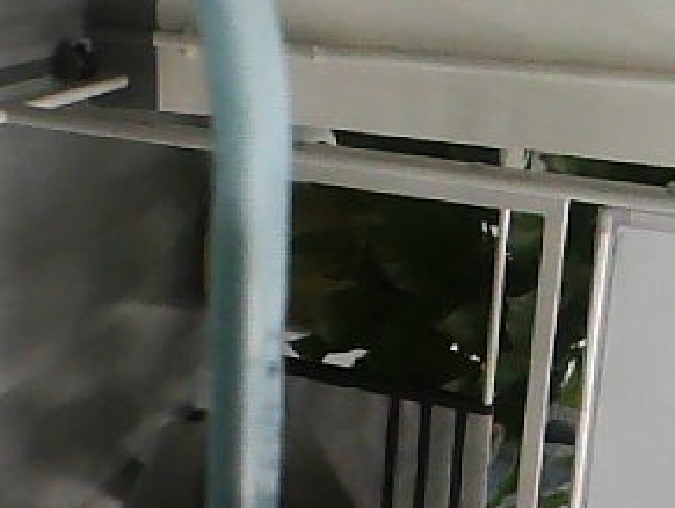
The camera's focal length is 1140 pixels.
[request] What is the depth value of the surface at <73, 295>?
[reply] approx. 1.68 m
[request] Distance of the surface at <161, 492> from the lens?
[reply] approx. 0.10 m
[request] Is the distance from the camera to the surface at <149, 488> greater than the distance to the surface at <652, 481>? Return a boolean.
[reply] false
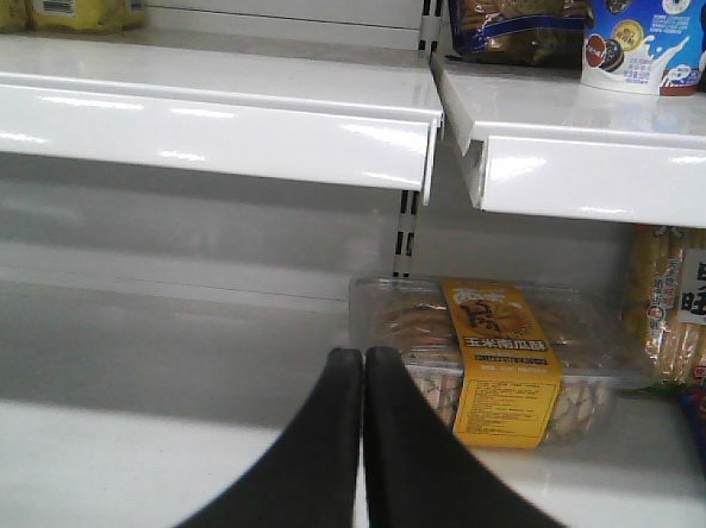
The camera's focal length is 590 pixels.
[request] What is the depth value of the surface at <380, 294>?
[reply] approx. 0.55 m
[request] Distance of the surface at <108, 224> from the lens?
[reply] approx. 0.67 m
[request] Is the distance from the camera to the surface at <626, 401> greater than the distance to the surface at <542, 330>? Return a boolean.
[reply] true
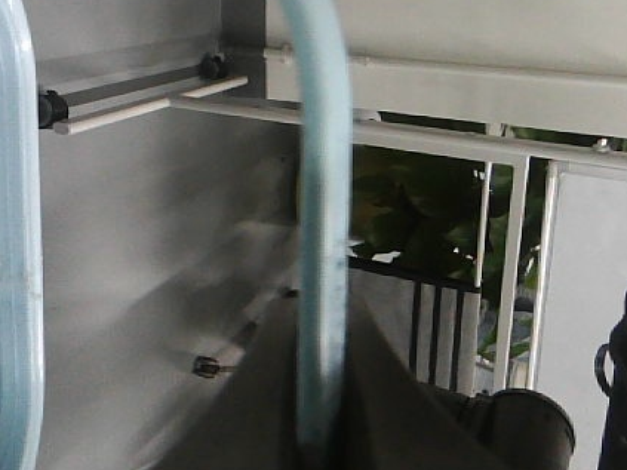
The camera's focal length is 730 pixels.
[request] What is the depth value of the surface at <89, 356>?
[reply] approx. 1.41 m
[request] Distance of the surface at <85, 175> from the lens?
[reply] approx. 1.30 m
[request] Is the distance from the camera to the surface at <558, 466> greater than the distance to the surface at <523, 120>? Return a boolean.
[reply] false
